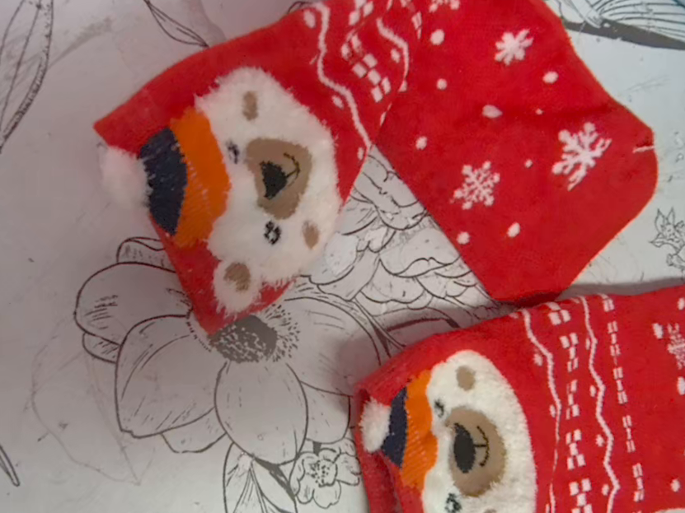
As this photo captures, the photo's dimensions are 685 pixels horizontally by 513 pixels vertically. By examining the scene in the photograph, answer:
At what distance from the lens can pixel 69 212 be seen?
15.5cm

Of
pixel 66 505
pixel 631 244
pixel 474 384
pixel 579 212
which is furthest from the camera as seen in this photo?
pixel 631 244

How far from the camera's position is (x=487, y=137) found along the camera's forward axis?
0.652 feet

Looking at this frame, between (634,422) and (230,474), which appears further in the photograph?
(634,422)

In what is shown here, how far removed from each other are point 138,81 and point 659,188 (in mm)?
211

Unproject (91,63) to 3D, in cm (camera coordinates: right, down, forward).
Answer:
(-7.6, -5.4, 16.0)

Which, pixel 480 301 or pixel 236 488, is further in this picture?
pixel 480 301

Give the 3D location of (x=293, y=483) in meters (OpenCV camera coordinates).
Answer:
(-0.017, 0.068, 0.175)

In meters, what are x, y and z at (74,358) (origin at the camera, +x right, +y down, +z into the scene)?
(-0.078, 0.028, 0.153)

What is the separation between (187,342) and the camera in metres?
0.166

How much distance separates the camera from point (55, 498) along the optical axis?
148mm

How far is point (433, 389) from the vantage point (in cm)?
18.1

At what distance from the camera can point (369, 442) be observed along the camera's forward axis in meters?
0.173

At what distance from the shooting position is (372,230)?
19.5 centimetres

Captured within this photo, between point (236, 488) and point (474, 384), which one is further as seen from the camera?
point (474, 384)

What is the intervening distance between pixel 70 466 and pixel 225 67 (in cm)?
11.3

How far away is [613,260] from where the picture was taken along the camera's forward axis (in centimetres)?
23.4

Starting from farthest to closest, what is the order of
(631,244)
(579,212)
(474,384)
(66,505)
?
(631,244)
(579,212)
(474,384)
(66,505)

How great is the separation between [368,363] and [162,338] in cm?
6.9

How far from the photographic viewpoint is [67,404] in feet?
0.496

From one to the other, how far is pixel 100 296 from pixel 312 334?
67 mm

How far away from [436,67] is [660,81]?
4.43 inches

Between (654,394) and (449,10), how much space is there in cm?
15.6
